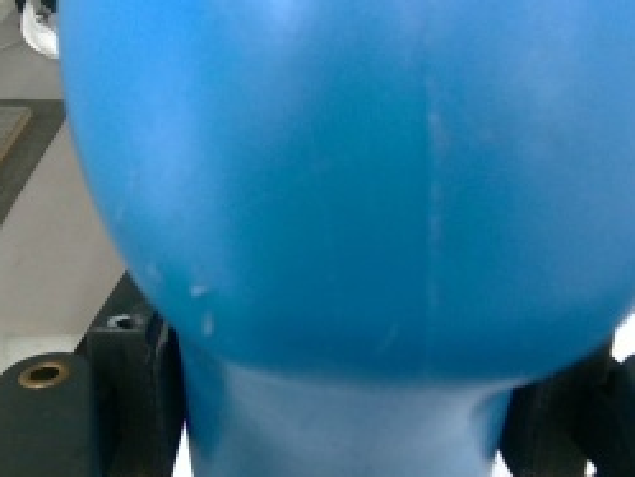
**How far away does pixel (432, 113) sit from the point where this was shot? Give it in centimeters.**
4.3

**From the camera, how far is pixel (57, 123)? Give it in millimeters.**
1630

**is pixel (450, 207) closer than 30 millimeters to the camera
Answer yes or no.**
No

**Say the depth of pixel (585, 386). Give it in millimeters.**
77

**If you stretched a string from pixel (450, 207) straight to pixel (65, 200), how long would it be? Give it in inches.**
58.9

